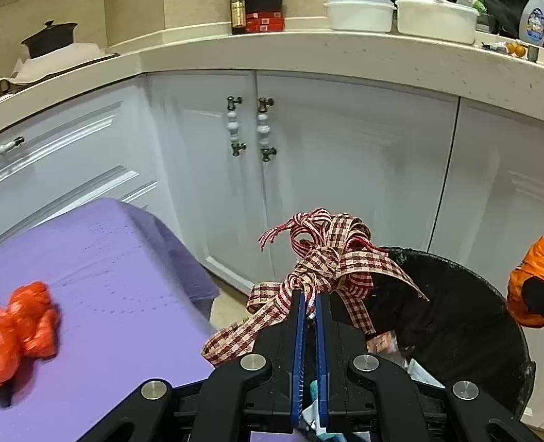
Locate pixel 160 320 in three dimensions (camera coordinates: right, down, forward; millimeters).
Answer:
(-86, 75, 224)

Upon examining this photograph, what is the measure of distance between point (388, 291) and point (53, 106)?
777mm

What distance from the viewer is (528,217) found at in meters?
0.32

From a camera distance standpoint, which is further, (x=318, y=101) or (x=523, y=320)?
(x=318, y=101)

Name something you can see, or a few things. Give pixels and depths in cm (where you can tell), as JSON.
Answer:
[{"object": "smooth purple tablecloth", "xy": [103, 354], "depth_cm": 19.7}, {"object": "limp red-and-white checked ribbon", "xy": [331, 271], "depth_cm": 13.7}, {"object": "crumpled red bag", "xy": [16, 333]}]

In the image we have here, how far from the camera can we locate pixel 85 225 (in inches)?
13.49

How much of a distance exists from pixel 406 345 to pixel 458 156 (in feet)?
0.89

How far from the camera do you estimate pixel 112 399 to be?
0.549 feet

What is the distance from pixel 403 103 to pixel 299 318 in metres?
0.37

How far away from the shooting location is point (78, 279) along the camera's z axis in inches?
10.41

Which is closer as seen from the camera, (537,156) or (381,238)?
(537,156)

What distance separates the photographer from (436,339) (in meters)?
0.36

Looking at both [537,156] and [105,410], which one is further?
[537,156]

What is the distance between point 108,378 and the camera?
7.11 inches

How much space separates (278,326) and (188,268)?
1.620ft

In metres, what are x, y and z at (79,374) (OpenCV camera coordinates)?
(-0.144, 0.109, 0.180)

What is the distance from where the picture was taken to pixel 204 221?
2.916ft

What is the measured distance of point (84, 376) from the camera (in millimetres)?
180
